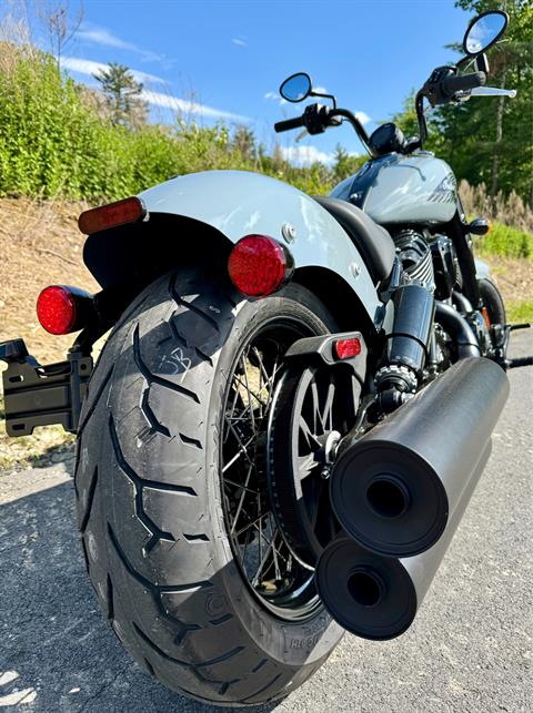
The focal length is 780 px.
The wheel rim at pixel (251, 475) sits 1161 millimetres from the camera.
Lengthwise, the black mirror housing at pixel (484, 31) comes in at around 127 millimetres.
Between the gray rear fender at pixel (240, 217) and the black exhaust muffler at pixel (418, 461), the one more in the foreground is the black exhaust muffler.
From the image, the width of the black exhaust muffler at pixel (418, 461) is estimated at 129 millimetres.
